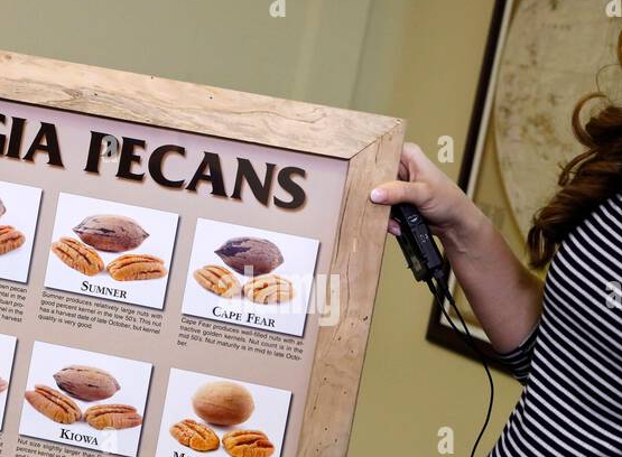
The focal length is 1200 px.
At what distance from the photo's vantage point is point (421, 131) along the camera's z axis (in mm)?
3420

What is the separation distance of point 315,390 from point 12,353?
1.08 ft

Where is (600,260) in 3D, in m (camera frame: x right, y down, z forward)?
(0.29, 0.03, 1.20)

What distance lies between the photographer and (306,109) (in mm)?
1280

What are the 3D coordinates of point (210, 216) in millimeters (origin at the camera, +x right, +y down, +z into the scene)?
(-108, -12, 1292)

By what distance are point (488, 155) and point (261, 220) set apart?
1.92m

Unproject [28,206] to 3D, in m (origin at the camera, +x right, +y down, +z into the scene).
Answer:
(-0.30, -0.02, 1.30)

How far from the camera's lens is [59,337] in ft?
4.21

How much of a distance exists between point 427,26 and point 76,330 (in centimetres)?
229

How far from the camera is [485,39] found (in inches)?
126

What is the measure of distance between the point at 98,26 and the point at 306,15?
0.60m

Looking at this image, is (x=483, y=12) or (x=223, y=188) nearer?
(x=223, y=188)

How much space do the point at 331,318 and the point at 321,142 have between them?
0.18 meters

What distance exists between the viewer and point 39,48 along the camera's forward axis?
2.98 m

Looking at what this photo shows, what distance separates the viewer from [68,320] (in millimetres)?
1285

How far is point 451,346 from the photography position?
3121 millimetres

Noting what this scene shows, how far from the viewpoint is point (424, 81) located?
341cm

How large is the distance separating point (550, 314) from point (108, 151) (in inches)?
19.7

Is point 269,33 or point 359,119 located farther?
point 269,33

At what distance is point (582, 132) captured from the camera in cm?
144
